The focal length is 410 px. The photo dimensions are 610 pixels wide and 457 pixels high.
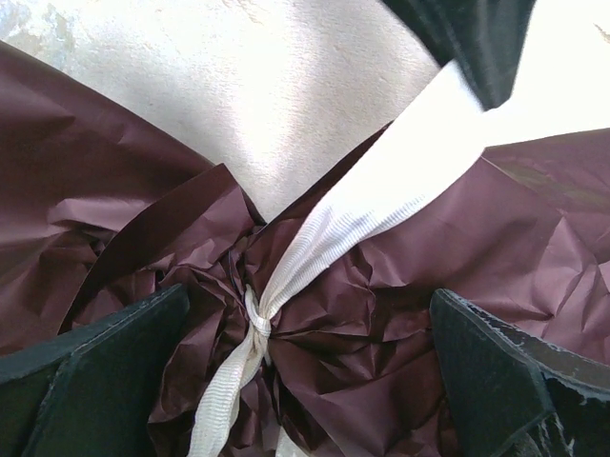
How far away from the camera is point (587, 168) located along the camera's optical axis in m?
0.156

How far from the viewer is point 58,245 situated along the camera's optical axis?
0.506ft

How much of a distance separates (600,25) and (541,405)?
18.3 centimetres

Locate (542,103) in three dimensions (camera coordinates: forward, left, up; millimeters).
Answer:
(174, -105, 55)

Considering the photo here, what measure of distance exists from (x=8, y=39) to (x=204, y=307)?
159 millimetres

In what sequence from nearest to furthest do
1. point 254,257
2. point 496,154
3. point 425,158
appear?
point 425,158
point 254,257
point 496,154

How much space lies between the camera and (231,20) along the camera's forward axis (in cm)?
18.5

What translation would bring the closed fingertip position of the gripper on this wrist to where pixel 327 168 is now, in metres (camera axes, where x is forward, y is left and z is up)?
(0.031, -0.009, 0.051)

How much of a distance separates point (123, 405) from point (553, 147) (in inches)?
6.91

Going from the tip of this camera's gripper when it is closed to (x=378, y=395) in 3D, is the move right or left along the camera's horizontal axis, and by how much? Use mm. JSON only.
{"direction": "right", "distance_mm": 22}

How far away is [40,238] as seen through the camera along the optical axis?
0.157 m

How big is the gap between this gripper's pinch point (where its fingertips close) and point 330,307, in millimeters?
17

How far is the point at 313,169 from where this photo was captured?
0.179m

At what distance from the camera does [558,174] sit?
156 millimetres

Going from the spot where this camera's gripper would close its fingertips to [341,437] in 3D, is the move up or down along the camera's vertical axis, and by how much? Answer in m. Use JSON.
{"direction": "down", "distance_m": 0.037}

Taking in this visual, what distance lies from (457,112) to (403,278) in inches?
2.12

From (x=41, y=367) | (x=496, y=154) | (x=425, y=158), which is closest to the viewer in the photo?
(x=41, y=367)

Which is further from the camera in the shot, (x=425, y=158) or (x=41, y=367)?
(x=425, y=158)

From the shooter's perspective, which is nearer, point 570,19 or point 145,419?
point 145,419

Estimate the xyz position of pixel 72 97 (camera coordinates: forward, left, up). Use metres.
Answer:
(0.138, 0.076, 0.043)

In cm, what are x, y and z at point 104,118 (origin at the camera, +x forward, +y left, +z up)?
(14.2, 6.7, 3.7)

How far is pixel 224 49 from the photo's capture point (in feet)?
0.606

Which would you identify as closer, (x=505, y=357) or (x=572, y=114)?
(x=505, y=357)

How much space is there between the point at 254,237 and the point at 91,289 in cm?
5.8

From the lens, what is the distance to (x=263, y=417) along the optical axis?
0.447ft

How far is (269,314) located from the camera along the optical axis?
13.3 cm
